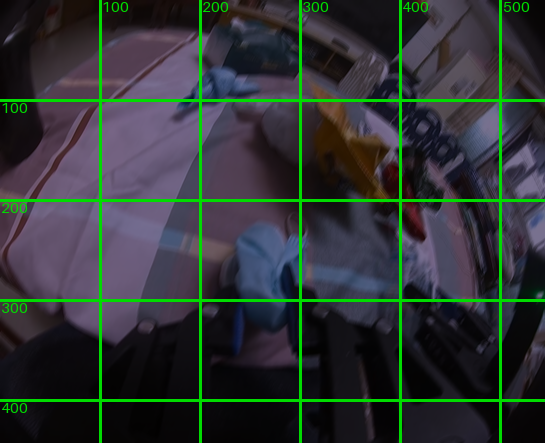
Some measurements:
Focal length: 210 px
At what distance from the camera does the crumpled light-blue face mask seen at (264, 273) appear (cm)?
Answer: 9.6 centimeters
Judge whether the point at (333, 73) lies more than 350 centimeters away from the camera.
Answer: No
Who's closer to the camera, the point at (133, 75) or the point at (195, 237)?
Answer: The point at (195, 237)
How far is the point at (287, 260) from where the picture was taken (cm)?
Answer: 11.4 centimeters
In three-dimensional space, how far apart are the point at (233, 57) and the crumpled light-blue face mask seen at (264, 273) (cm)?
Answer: 29.9 centimeters
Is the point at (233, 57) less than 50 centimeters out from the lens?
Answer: Yes
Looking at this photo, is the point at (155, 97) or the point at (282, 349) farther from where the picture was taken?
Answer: The point at (155, 97)
